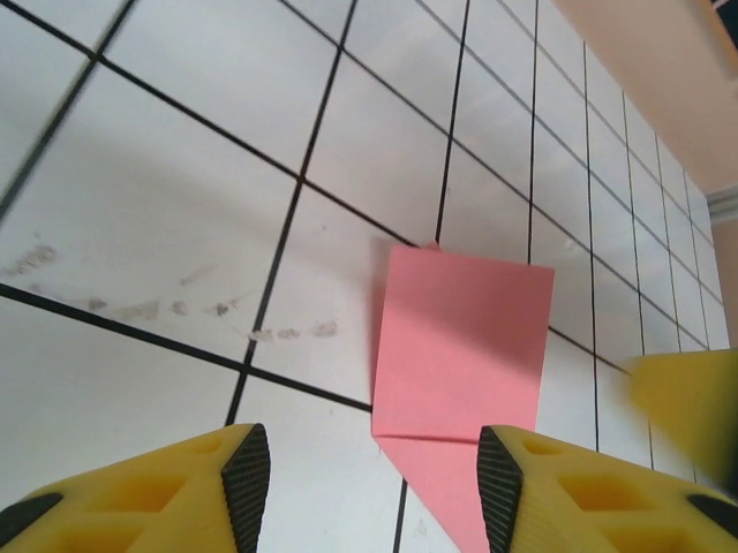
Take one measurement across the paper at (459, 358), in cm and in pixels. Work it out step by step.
Physical size ≈ 14.0 cm
Endpoints: (439, 521), (473, 258)
Size in the image = √((473 - 439)² + (521 - 258)²) = 265 px
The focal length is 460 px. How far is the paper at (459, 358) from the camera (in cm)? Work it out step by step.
Distance from the camera = focal length × physical size / size in the image = 460 × 14.0 / 265 = 24.3 cm
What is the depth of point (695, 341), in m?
0.559
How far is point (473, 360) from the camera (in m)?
0.245
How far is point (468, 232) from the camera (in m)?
0.314
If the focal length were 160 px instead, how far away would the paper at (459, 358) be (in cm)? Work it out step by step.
Distance from the camera = focal length × physical size / size in the image = 160 × 14.0 / 265 = 8.5 cm
